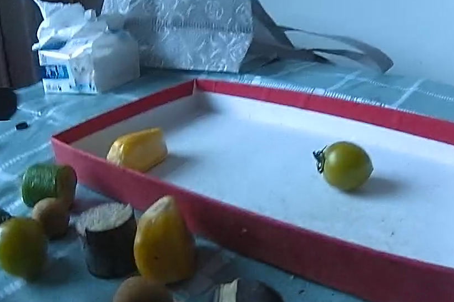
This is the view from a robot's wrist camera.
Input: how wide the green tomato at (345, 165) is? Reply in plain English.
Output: The true width of the green tomato at (345, 165) is 1.3 in.
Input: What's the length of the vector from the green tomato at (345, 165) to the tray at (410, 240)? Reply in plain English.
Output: The distance separating the green tomato at (345, 165) and the tray at (410, 240) is roughly 2.6 in.
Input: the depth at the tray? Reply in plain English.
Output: Seen from the camera, the tray lies at a depth of 9.5 in.
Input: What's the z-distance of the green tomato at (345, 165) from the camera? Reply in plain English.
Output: The green tomato at (345, 165) lies at roughly 10.7 in from the camera.
